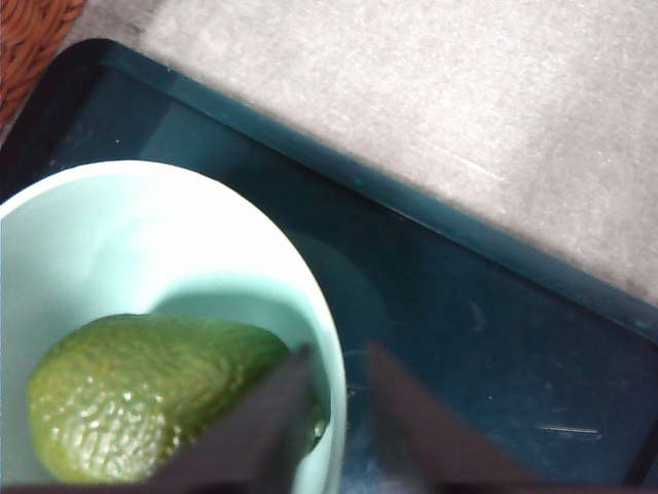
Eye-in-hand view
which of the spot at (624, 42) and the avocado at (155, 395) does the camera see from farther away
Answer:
spot at (624, 42)
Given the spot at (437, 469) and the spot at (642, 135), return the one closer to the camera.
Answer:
spot at (437, 469)
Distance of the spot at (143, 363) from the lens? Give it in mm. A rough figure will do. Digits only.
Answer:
120
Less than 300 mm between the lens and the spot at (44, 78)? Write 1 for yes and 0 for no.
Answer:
1
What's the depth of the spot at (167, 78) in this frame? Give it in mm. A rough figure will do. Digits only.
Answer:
185
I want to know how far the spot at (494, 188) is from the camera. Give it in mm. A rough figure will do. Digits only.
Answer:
158
